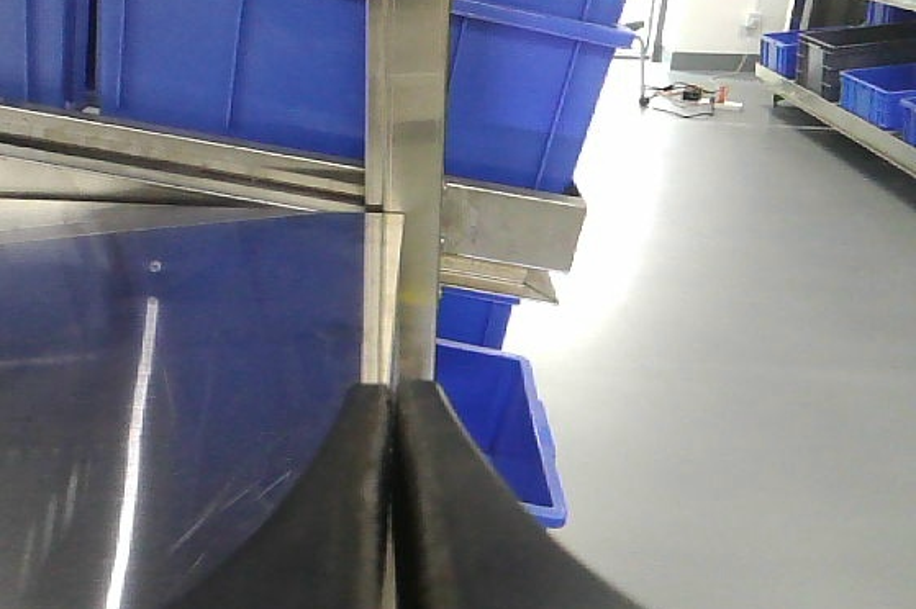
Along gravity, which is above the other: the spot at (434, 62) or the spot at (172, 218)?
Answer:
spot at (434, 62)
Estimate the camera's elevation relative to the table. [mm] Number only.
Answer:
236
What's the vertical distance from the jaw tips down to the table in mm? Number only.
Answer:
163
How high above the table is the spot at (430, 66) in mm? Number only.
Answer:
124
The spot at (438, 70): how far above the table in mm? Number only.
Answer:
121
